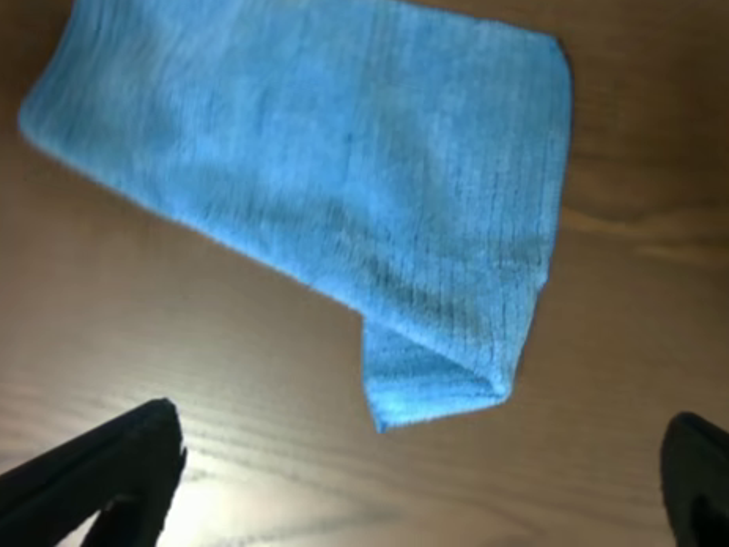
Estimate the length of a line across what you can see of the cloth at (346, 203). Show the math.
Real span ≈ 29.9 cm
Edges: (21, 126), (550, 252)
Span in the image = √((550 − 21)² + (252 − 126)²) = 544 px
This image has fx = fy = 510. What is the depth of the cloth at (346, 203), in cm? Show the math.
Depth = focal length × real span ÷ span in the image = 510 × 29.9 ÷ 544 = 28.0 cm
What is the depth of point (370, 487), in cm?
29.5
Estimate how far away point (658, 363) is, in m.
0.31
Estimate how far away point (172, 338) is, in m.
0.29
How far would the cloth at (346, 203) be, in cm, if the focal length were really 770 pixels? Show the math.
Depth = focal length × real span ÷ span in the image = 770 × 29.9 ÷ 544 = 42.3 cm
